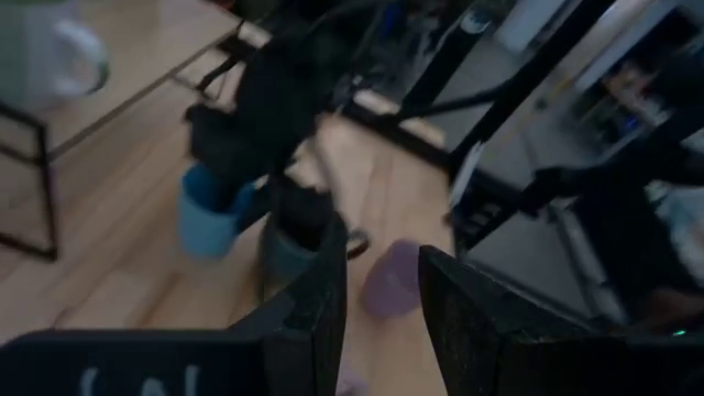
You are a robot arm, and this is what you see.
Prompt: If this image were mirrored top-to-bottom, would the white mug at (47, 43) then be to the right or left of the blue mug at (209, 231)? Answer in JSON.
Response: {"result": "left"}

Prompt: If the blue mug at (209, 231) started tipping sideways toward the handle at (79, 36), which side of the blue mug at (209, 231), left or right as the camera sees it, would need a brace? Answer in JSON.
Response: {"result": "left"}

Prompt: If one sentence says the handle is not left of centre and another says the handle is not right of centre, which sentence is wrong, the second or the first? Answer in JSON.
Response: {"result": "the first"}

